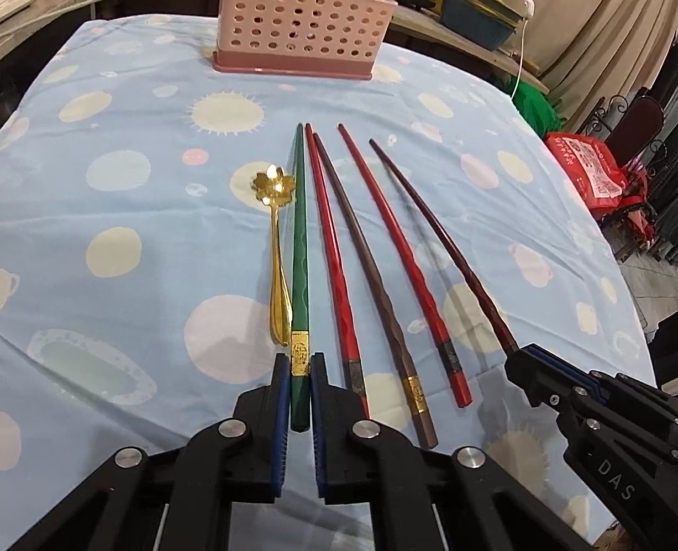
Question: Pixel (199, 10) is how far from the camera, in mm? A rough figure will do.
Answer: Depth: 515 millimetres.

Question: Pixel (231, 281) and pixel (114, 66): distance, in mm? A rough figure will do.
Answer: That's roughly 310 millimetres.

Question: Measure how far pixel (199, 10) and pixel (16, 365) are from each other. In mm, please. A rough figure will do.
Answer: Around 746 millimetres, point to point.

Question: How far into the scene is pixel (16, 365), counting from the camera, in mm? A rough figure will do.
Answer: Its depth is about 108 millimetres.

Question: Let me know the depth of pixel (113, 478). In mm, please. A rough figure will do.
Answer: Close to 48 millimetres.

